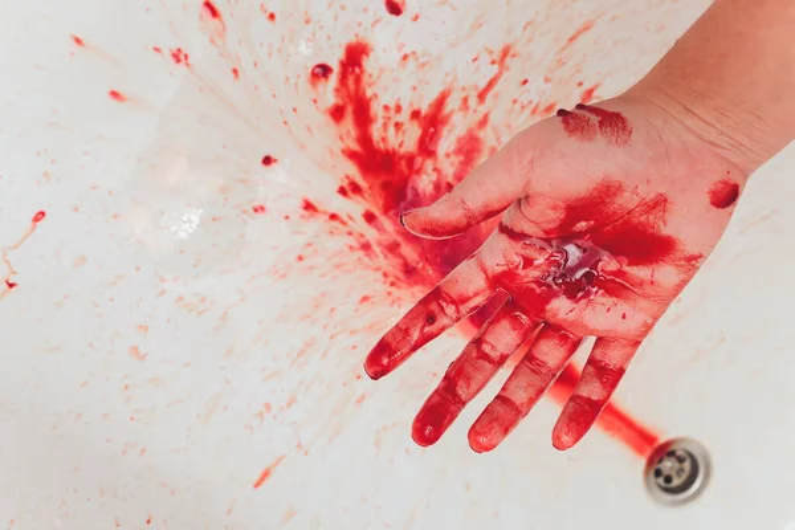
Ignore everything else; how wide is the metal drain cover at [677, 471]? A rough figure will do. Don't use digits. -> Seven centimetres
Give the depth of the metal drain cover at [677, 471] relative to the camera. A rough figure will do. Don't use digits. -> One hundred nine centimetres
